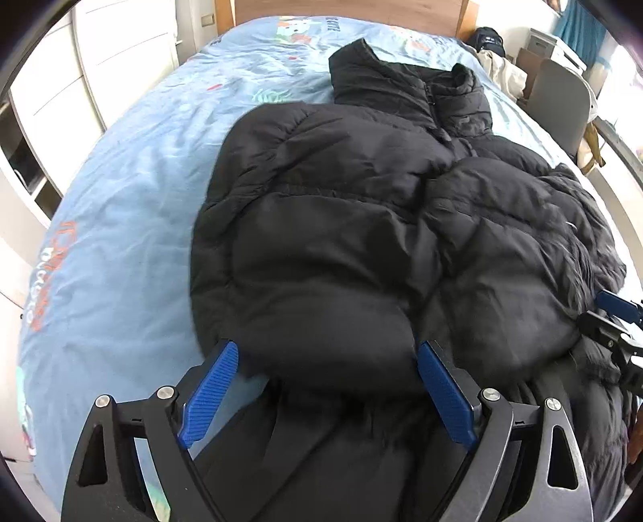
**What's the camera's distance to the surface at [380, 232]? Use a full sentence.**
By my estimate, the surface at [380, 232] is 12.8 cm from the camera.

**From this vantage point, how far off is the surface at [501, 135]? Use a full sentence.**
The surface at [501, 135] sits 37.7 cm from the camera.

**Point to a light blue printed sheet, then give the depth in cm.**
[128, 192], 25.0 cm

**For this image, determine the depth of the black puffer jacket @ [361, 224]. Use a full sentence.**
The z-distance from the camera to the black puffer jacket @ [361, 224] is 13.1 cm.

